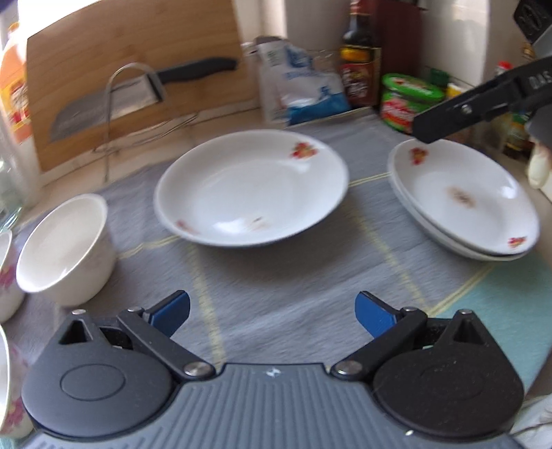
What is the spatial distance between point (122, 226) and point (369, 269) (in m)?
0.24

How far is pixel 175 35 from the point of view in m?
0.26

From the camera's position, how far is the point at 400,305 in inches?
6.39

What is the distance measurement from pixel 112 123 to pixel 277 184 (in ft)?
0.79

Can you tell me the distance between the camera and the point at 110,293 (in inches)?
7.09

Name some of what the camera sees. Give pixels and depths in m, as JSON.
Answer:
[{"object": "plain white bowl", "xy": [66, 249], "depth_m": 0.191}, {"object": "single white flowered plate", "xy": [250, 188], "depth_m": 0.253}, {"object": "stacked plates", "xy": [464, 199], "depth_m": 0.228}, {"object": "grey cloth", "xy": [293, 273], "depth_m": 0.188}]

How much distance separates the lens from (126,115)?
27.7 cm

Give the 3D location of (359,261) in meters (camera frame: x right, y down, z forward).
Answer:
(0.066, 0.022, 0.191)

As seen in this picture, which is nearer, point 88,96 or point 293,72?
point 88,96

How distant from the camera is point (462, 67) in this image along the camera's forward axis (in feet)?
0.92

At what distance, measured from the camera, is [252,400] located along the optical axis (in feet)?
0.16

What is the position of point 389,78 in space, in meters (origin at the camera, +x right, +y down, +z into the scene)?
(0.178, -0.238, 0.318)

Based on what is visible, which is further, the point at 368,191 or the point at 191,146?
the point at 191,146

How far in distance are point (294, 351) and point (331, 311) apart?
37mm

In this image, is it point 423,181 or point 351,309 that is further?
point 423,181

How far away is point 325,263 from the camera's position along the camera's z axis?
0.19 metres

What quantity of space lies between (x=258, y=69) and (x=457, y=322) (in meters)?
0.41

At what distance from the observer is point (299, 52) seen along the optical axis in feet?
1.09
